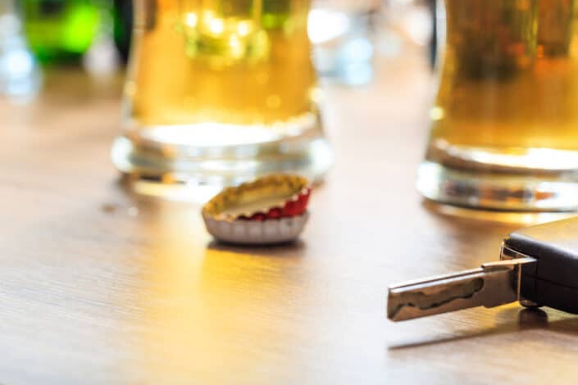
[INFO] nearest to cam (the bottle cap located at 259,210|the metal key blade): The metal key blade.
